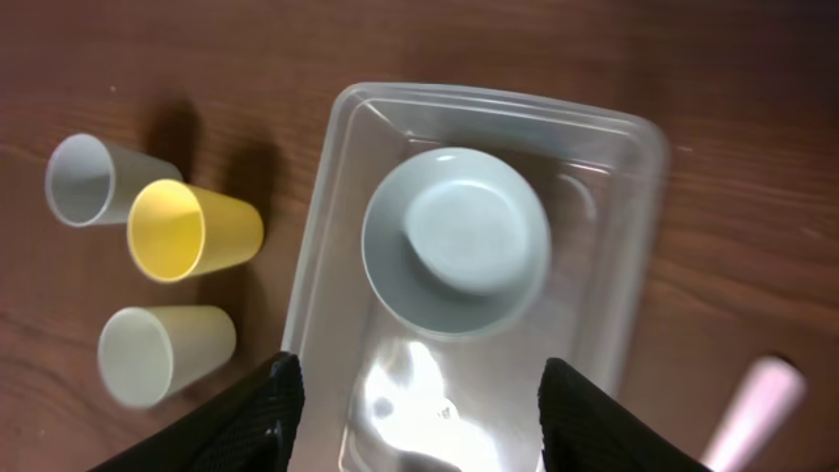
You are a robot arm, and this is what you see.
[INFO] the pale round plastic cup @ <164, 342> grip opening: 6.6 centimetres
[INFO] the yellow cup @ <188, 243> span across: 6.4 centimetres
[INFO] line length the pale round plastic cup @ <164, 342> to the yellow cup @ <188, 243>: 8.1 centimetres
